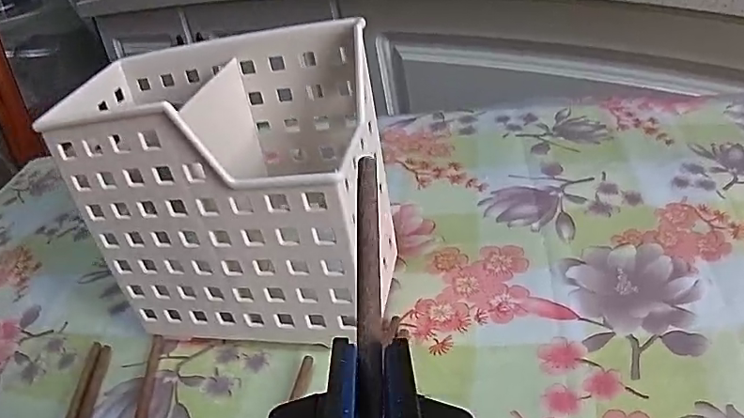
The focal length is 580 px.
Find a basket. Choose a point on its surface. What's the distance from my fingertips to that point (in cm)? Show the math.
Where the fingertips would meet: pixel (366, 376), depth ≈ 12.9 cm
Basket: pixel (218, 207), depth ≈ 25.3 cm
Forward = object depth − fingertip depth = 25.3 − 12.9 = 12.4 cm
Right of the fingertips ≈ -6.5 cm
Down from the fingertips ≈ -4.1 cm
Total distance = √(forward² + right² + down²) = √(12.4² + (-6.5)² + (-4.1)²) = 14.6 cm
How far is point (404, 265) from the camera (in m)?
0.35
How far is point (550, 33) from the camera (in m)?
0.64
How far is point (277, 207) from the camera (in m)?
0.25
